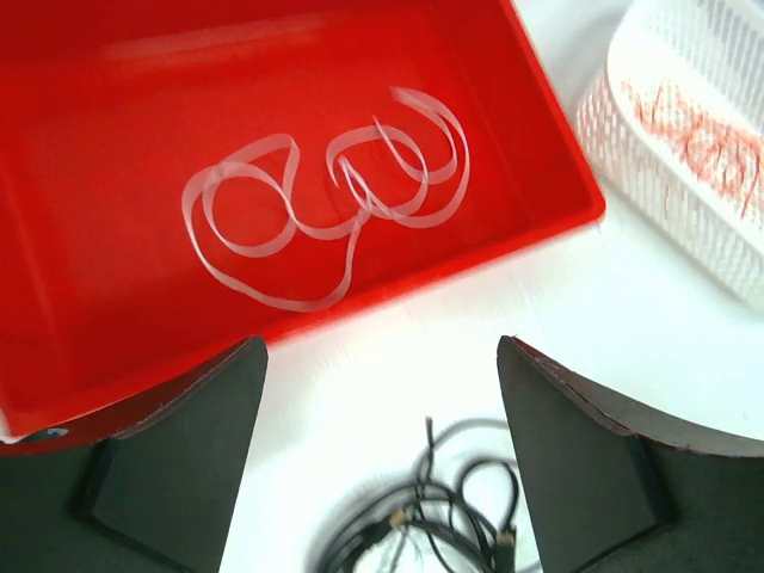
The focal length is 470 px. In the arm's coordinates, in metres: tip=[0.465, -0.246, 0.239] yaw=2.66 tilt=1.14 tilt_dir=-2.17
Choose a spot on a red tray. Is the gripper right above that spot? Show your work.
Red tray: at (128, 94)
Spot straight below the gripper: (298, 388)
Offset right in the image: about -0.141 m
Offset up in the image: about 0.224 m
Image right, in the arm's axes = (cos(yaw), sin(yaw)) = (cos(2.66), sin(2.66)) = (-0.886, 0.463)
Image up, in the arm's axes = (-sin(yaw), cos(yaw)) = (-0.463, -0.886)
Move = offset right * image right + offset up * image up = -0.141 * (-0.886, 0.463) + 0.224 * (-0.463, -0.886) = (0.021, -0.264) m
Target = tip + move = (0.465, -0.246) + (0.021, -0.264) = (0.486, -0.510) m
Length of the move = sqrt(0.021^2 + (-0.264)^2) = 0.265 m
Lined up (within 0.02 m)? 0.265 >= 0.02, so no
